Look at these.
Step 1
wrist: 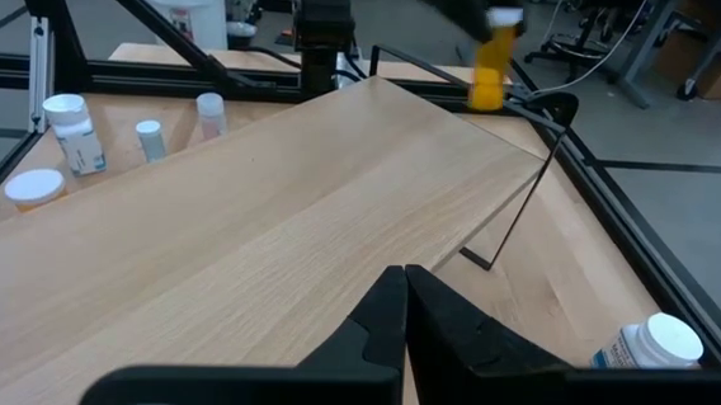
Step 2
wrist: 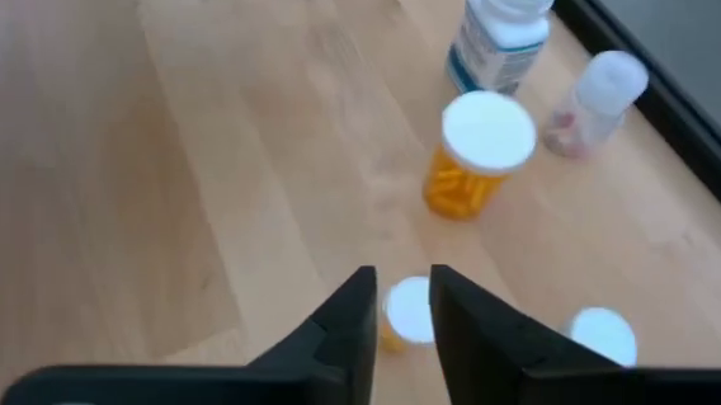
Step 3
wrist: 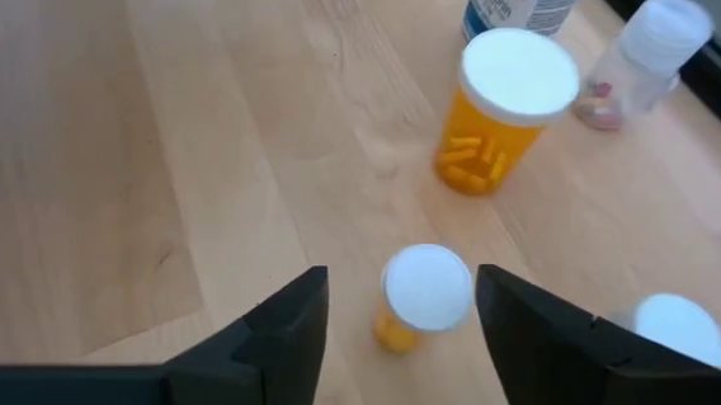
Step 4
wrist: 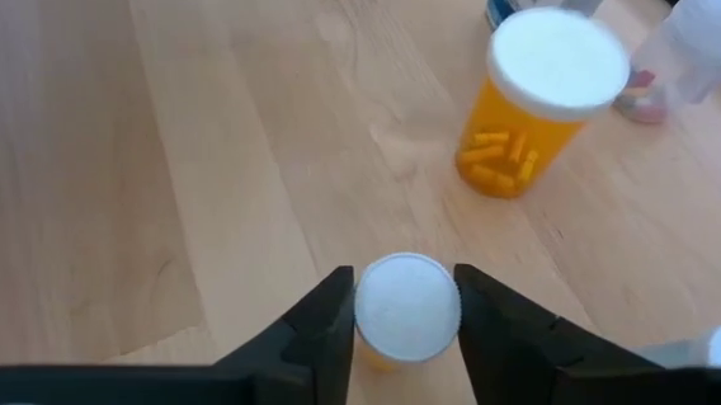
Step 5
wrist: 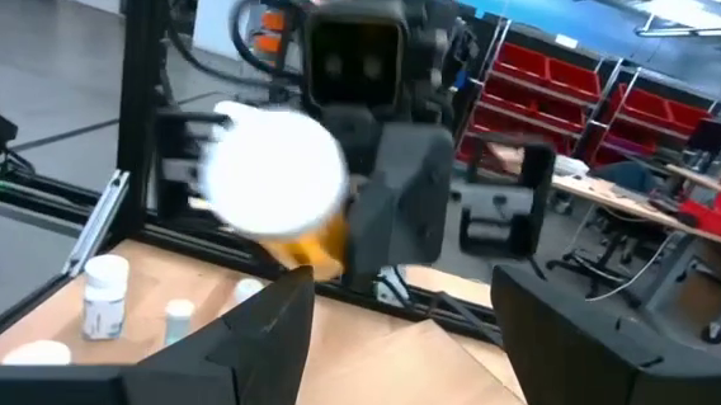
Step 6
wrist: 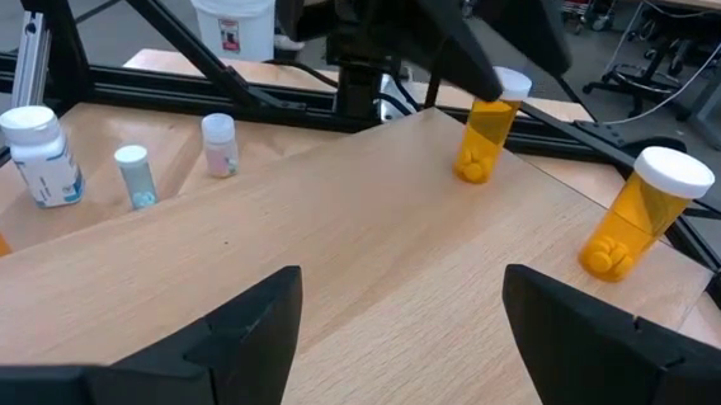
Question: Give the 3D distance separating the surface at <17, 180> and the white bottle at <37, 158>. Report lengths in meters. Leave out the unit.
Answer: 0.087

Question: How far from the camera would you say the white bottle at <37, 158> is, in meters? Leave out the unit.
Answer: 0.351

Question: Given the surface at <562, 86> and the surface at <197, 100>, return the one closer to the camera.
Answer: surface at <197, 100>

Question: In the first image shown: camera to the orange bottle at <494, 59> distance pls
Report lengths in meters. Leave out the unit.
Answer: 0.268

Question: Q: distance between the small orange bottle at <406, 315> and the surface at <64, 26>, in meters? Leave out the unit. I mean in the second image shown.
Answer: 0.315

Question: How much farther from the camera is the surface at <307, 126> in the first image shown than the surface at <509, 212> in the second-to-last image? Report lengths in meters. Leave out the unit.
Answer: 0.159

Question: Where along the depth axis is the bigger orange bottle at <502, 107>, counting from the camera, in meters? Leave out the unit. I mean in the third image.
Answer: 0.144

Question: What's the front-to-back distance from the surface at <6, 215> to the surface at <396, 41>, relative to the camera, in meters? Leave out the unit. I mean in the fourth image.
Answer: 0.055

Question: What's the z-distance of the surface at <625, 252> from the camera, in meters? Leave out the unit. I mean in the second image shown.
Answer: 0.241

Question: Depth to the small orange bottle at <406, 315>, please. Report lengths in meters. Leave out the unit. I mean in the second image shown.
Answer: 0.156

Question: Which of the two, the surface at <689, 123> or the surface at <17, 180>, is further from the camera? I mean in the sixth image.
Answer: surface at <689, 123>

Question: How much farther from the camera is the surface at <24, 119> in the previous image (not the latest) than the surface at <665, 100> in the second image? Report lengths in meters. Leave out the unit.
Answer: 2.332

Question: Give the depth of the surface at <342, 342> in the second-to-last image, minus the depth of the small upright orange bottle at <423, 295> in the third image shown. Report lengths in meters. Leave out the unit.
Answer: 0.435

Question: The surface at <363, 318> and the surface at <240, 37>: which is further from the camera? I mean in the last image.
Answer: surface at <240, 37>

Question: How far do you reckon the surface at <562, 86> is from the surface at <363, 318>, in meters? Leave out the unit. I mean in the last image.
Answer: 3.146

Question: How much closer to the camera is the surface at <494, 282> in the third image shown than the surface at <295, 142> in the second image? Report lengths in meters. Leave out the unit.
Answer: 0.169

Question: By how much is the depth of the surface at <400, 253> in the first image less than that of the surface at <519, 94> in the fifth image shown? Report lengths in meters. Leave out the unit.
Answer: 3.944

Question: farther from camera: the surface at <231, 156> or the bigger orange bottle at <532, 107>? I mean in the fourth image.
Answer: surface at <231, 156>

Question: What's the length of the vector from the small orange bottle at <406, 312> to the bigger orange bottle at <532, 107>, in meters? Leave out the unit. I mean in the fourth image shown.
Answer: 0.078

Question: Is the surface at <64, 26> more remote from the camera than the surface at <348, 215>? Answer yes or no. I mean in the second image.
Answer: Yes.

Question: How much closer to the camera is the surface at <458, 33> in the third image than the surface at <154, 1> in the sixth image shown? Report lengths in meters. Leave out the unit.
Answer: 0.198

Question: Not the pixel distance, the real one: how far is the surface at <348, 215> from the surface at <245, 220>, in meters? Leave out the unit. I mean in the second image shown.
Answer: 0.059

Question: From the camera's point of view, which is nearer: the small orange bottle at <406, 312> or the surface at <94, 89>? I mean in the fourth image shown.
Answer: small orange bottle at <406, 312>

